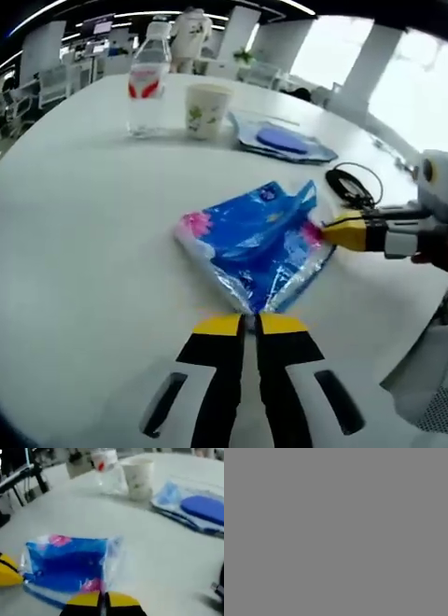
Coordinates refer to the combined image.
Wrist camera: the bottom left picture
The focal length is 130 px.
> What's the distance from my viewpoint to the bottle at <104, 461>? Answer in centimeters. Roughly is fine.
roughly 28 cm
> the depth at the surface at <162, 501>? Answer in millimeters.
roughly 236 mm
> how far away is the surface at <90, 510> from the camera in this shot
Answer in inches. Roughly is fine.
roughly 11 in
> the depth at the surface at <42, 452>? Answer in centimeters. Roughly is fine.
roughly 407 cm
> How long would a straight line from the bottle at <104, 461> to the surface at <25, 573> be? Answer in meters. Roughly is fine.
roughly 0.28 m
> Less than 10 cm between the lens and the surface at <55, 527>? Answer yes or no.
no
